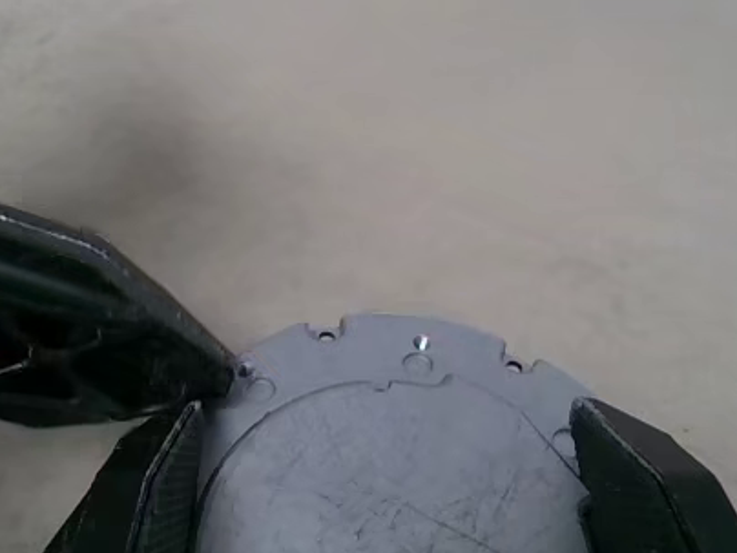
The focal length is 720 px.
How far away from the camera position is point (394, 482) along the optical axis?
0.316ft

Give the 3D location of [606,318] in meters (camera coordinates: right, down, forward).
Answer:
(0.049, 0.009, 0.152)

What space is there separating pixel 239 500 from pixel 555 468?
0.142ft

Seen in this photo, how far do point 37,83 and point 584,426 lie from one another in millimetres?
175

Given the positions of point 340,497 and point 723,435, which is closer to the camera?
point 340,497

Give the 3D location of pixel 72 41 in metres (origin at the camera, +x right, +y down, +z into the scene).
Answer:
(-0.091, -0.072, 0.217)

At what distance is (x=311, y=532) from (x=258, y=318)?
6.0cm

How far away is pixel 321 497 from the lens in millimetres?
94

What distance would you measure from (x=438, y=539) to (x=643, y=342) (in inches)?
3.05

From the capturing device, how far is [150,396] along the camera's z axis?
0.355 ft

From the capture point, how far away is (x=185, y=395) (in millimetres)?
108

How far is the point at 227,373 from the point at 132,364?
0.56 inches

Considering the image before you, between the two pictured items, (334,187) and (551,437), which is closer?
(551,437)

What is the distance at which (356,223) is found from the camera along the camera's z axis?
166mm

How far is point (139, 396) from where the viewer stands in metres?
0.108

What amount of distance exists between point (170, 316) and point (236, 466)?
0.024 metres

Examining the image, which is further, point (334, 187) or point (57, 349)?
point (334, 187)

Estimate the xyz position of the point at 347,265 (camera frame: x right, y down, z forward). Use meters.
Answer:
(-0.005, -0.002, 0.156)

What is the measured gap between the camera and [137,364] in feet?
0.340

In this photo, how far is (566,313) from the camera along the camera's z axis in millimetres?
151

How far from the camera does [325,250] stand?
0.158 meters
